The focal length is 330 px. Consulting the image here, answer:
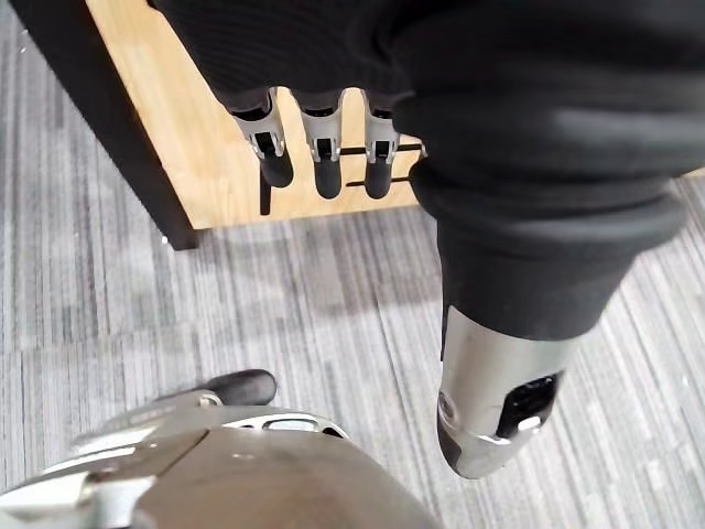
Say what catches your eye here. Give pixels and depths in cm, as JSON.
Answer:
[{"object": "wooden cabinet", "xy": [199, 144], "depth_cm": 35.4}]

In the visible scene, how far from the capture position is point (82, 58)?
248 mm

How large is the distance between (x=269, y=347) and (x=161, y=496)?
0.460 m

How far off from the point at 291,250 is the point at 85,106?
1.259ft

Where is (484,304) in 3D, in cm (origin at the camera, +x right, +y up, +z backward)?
(2.7, -0.7, -7.4)

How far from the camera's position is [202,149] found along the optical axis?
1.181 feet

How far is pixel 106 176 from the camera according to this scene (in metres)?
0.602

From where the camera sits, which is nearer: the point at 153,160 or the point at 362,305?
the point at 153,160

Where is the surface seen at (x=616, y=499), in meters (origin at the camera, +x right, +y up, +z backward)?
(0.513, -0.455, -0.666)

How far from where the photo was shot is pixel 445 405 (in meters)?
0.100

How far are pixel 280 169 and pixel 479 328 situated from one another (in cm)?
12.3

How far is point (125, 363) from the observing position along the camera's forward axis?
0.529 metres

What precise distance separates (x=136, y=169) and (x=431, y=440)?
609 mm

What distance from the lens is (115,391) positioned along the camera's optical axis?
20.33 inches

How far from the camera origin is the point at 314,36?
66 millimetres

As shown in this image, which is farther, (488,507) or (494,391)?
(488,507)

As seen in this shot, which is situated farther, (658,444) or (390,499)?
(658,444)

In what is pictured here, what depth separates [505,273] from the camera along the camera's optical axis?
6.7 centimetres
